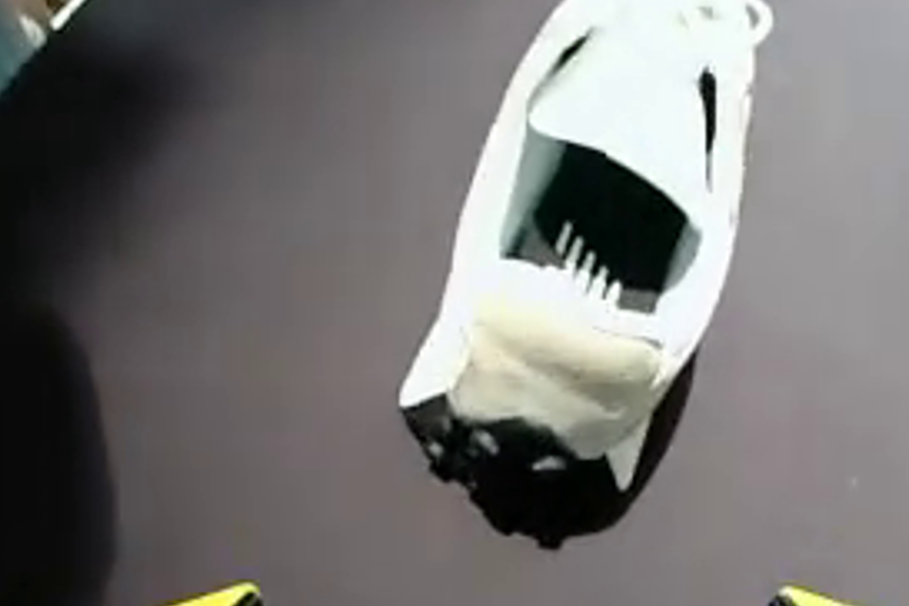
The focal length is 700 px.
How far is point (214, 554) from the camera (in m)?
0.246
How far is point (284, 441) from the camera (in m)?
0.265
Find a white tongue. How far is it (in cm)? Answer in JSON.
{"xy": [624, 101], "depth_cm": 22.0}
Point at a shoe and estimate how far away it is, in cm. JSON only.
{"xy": [601, 201], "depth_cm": 26.9}
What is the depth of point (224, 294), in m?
0.282
